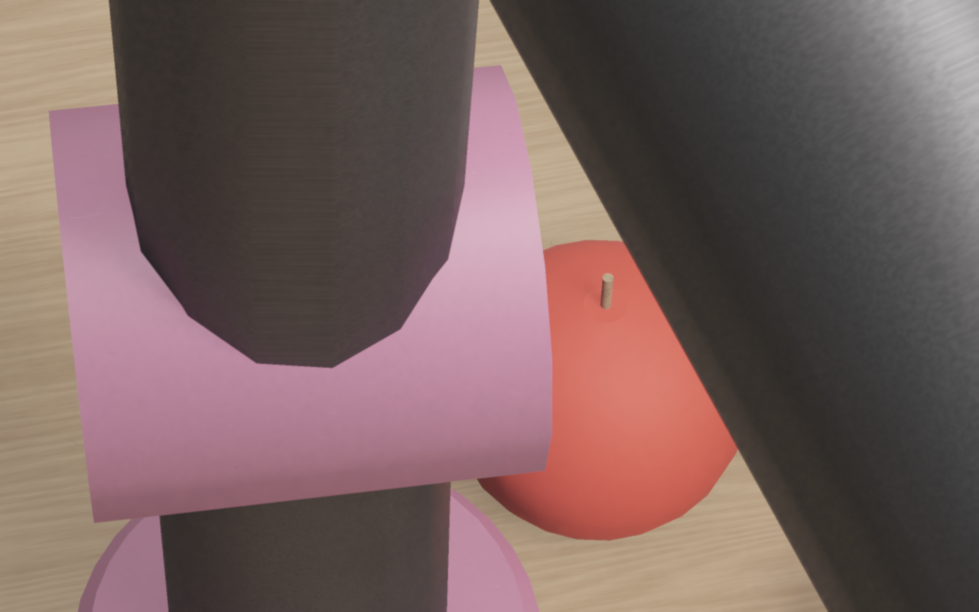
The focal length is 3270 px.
the surface at (209, 117)/the surface at (92, 11) farther from lens: The surface at (92, 11).
estimated 3D distance, the surface at (580, 312) to the surface at (746, 32): 42 cm.
the surface at (614, 0) vs the surface at (580, 312) closest: The surface at (614, 0).
the surface at (463, 485) range from camera: 80 cm.
the surface at (695, 452) or the surface at (746, 32) in front: The surface at (746, 32).
estimated 3D distance, the surface at (92, 11) to the surface at (209, 117): 37 cm.
distance from the surface at (695, 452) to the surface at (614, 0): 42 cm.
